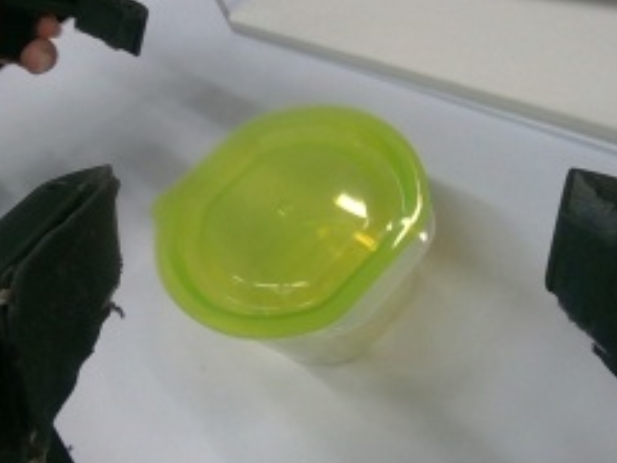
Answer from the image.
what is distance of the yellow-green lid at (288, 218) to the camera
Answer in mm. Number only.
211
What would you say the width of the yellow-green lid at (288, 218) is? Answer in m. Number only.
0.098
